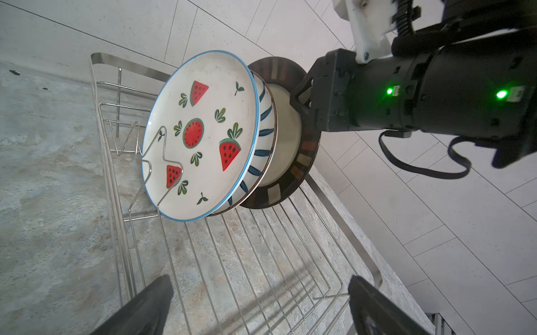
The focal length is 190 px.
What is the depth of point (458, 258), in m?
0.511
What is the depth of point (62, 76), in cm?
34.9
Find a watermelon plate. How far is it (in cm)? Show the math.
Pixel: (203, 136)
Edges: (170, 218), (232, 54)
Size in the image = sqrt((232 - 170)^2 + (218 - 54)^2) = 175 px
Physical size ≈ 20.3 cm
Depth = focal length * physical size / size in the image = 190 * 20.3 / 175 = 22.0 cm
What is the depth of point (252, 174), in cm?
21.5
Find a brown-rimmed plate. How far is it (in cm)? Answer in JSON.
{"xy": [308, 156], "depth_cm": 25.1}
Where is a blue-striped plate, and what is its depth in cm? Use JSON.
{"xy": [266, 139], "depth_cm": 21.8}
